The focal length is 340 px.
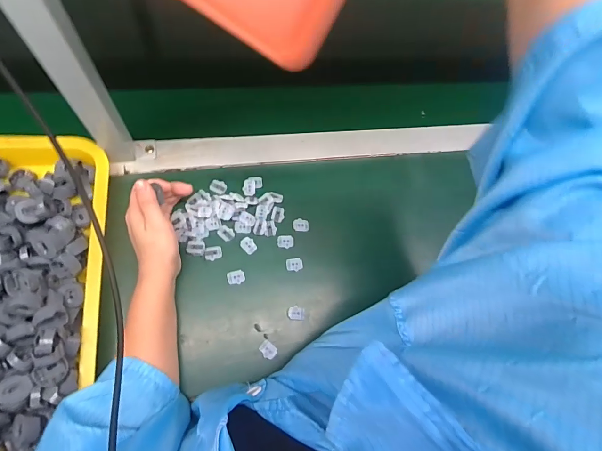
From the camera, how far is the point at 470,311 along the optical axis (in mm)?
246

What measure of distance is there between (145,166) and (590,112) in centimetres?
48.1

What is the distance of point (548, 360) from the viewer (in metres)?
0.19

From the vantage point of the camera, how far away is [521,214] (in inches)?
10.01

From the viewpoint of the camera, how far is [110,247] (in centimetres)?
42.9

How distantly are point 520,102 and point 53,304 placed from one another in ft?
1.58

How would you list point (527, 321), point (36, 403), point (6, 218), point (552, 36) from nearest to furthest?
point (527, 321) < point (552, 36) < point (36, 403) < point (6, 218)

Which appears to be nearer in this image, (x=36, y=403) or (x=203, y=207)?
(x=36, y=403)

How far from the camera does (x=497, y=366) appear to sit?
0.20 metres

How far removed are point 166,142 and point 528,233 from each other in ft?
1.49

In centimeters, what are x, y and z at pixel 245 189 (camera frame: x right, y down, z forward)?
(-7.9, -5.0, 48.6)

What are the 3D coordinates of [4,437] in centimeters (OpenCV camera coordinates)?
(-28.8, 20.7, 33.4)

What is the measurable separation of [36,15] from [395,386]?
1.205 feet

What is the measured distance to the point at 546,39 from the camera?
24.1 cm

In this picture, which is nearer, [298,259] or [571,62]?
[571,62]

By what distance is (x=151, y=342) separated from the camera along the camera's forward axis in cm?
36.6

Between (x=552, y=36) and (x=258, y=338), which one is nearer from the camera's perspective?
(x=552, y=36)

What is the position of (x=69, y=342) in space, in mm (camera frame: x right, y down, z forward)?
(-246, 124, 364)

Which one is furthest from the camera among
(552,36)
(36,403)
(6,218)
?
(6,218)

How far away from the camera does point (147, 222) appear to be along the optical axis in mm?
379

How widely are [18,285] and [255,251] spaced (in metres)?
0.26

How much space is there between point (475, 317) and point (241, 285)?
28.6 cm

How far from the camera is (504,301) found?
0.23m
